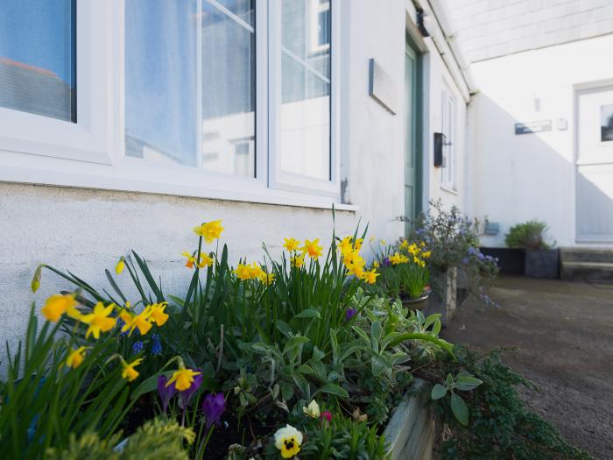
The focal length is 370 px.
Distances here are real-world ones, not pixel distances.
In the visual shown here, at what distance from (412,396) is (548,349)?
1.95m

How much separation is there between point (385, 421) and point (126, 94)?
137cm

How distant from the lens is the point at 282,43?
2.09m

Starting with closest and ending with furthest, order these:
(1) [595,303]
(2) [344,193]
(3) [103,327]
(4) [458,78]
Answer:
(3) [103,327] < (2) [344,193] < (1) [595,303] < (4) [458,78]

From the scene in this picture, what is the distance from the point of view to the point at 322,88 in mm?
2412

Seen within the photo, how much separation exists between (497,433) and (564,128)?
21.3 ft

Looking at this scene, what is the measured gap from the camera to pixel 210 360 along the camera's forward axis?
107 centimetres

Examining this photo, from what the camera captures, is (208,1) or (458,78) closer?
(208,1)

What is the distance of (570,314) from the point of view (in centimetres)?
350

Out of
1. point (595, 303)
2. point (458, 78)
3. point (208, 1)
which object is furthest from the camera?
point (458, 78)

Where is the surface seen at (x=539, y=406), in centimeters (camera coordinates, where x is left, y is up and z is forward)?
(-109, -82, 174)

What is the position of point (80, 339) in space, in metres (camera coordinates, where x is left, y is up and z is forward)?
(0.61, -0.30, 1.00)

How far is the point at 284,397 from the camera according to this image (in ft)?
3.18

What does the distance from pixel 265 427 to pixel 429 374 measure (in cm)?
61

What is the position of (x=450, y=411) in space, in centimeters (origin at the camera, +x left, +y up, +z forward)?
(-45, -57, 117)

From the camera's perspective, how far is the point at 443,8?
421 centimetres

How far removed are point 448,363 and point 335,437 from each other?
1.93 ft

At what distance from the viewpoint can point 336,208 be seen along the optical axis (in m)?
2.31

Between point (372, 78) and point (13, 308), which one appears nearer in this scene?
point (13, 308)

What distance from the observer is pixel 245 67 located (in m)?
1.83

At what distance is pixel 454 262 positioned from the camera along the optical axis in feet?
9.86

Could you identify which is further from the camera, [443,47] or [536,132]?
[536,132]

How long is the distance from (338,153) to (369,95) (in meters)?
0.65
